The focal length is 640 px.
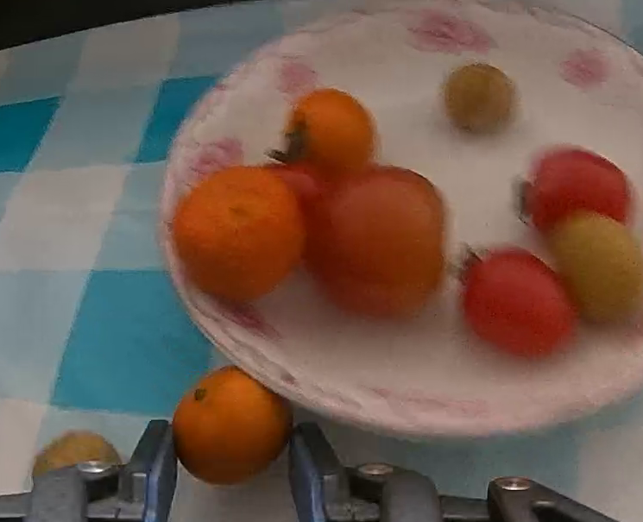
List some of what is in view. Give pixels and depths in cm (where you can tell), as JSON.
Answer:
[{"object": "green-yellow fruit", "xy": [77, 454]}, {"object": "small orange", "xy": [232, 424], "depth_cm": 13.4}]

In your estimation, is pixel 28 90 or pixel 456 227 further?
pixel 28 90

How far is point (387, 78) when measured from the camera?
9.76 inches

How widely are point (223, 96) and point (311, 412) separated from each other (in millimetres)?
118

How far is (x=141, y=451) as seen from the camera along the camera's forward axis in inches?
4.52

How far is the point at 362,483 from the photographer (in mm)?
103

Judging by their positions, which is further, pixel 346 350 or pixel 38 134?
pixel 38 134

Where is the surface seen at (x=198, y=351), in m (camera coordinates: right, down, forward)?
(-0.039, 0.029, 0.202)

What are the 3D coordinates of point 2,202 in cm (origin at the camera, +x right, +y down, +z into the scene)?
(-14.2, -2.8, 26.3)

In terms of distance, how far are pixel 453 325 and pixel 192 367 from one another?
8.2 cm

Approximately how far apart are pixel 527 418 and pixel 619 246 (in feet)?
0.183

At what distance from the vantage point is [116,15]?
32.5cm

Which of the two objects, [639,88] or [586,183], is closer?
[586,183]

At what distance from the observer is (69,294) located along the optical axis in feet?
0.735

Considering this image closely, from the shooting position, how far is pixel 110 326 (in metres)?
0.213

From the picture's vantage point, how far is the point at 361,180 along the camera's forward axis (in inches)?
6.90

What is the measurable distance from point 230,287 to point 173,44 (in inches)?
7.57

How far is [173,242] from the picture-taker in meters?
0.171
